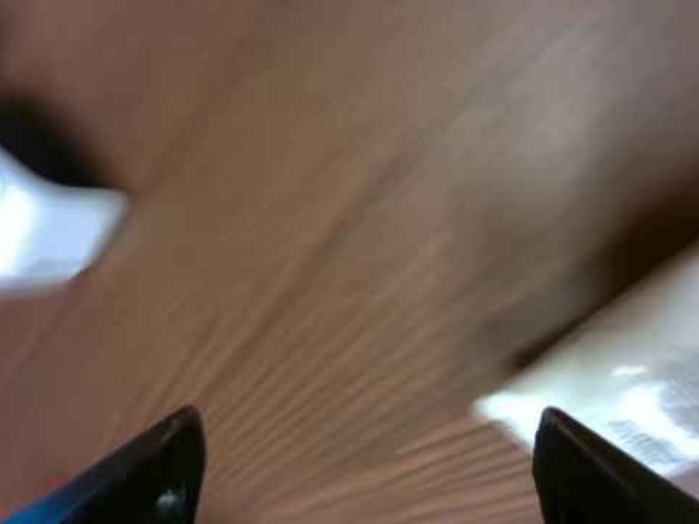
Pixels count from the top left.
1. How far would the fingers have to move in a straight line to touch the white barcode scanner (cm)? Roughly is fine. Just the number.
27
